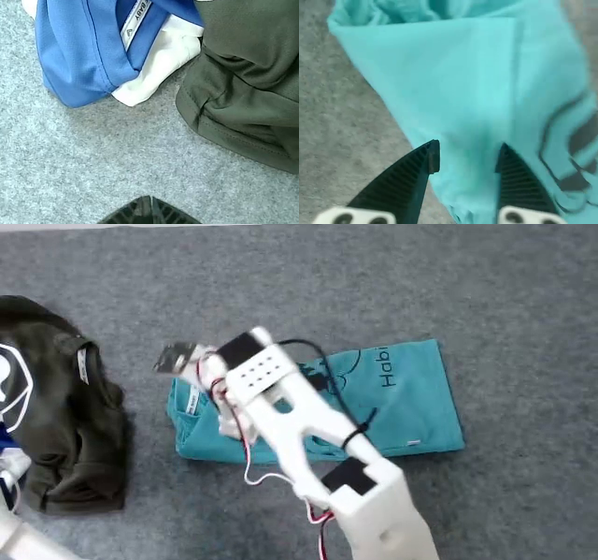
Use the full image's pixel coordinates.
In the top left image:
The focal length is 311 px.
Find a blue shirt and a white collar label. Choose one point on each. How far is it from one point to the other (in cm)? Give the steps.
Blue shirt: pixel (81, 39), depth ~ 21.9 cm
White collar label: pixel (132, 20), depth ~ 21.7 cm
Difference in the image plane ~ 3.9 cm
Depth difference = 21.9 - 21.7 = 0.2 cm
Straight-line distance = sqrt(difference in the image plane**2 + depth difference**2) = sqrt(3.9**2 + 0.2**2) = 3.9 cm
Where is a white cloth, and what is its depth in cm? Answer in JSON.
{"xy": [156, 61], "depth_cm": 23.4}
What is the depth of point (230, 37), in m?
0.195
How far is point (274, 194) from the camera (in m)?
0.243
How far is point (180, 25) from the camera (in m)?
0.228
